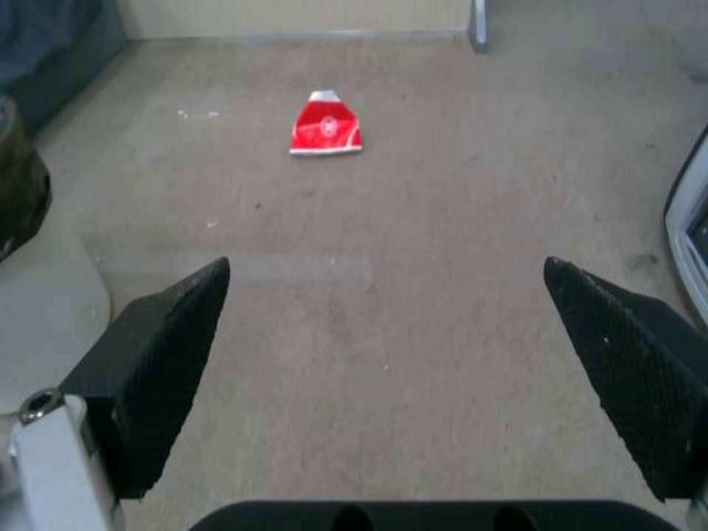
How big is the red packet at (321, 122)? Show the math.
True size ~ 15.0 cm
Edge pixels: (294, 122), (359, 122)
Apparent size = 359 - 294 = 65 px
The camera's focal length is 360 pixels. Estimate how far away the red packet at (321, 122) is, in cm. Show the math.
Depth = focal length * true size / apparent size = 360 * 15.0 / 65 = 83.1 cm
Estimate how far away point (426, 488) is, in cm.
40.8
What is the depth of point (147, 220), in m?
0.72
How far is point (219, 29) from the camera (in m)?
1.31
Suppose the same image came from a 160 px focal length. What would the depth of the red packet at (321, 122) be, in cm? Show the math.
Depth = focal length * true size / apparent size = 160 * 15.0 / 65 = 36.9 cm
